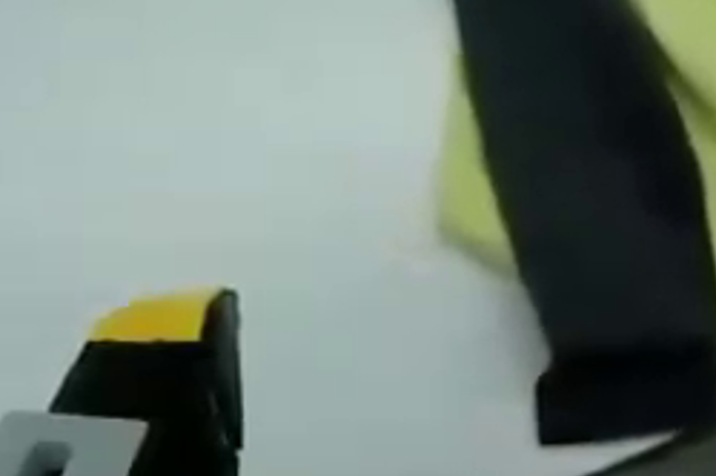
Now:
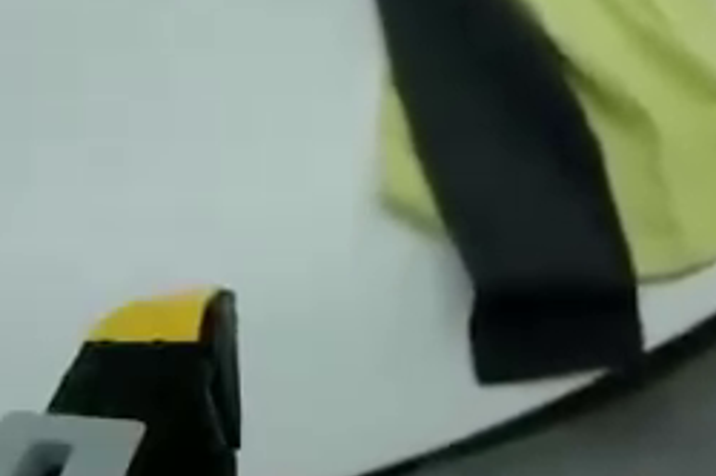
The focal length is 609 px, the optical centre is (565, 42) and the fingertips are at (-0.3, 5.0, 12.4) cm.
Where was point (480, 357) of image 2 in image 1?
[545, 418]
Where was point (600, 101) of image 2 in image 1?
[702, 115]
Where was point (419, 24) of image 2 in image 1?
[496, 5]
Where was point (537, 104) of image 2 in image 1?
[630, 114]
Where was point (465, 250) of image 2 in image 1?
[539, 298]
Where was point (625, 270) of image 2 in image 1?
out of view
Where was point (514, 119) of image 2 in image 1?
[604, 133]
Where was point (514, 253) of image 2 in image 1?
[595, 303]
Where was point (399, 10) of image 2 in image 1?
out of view
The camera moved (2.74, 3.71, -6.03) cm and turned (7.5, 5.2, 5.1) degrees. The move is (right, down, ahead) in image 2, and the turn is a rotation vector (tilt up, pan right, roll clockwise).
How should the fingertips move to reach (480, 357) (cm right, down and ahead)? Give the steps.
Match in image 1: (545, 418)
Lens distortion: too large to triangulate
Estimated depth ≈ 26.0 cm
Right of the camera ≈ -4.0 cm
Down from the camera ≈ 15.0 cm
From the fingertips = (right, down, depth) − fingertips = (-4.0, 15.0, 26.0) − (-0.3, 5.0, 12.4) = (-3.7, 10.0, 13.6) cm
Between the fingers? no
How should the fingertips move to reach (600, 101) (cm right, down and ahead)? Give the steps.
Match in image 1: (702, 115)
Lens distortion: small
Without the rotation = (702, 115) rotated by (-7.5, -5.2, -5.1) degrees = (657, 185)
Shift in y = 185 − 101 = 84 px
Pixels from centre = 185 − 42 = 143 px
Depth = (focal length × move down − pixels from centre × move ahead) ÷ shift = (609 × 3.71 − 143 × (-6.03)) ÷ 84 = (2259.39 − (-862.29)) ÷ 84 = 3121.68 ÷ 84 = 37.2 cm
Right of the camera = (x − centre x) × depth ÷ focal length = (600 − 565) × 37.2 ÷ 609 = 2.1 cm
Down from the camera = (y − centre y) × depth ÷ focal length = (101 − 42) × 37.2 ÷ 609 = 3.6 cm
From the fingertips = (right, down, depth) − fingertips = (2.1, 3.6, 37.2) − (-0.3, 5.0, 12.4) = (2.4, -1.4, 24.8) cm
Between the fingers? no
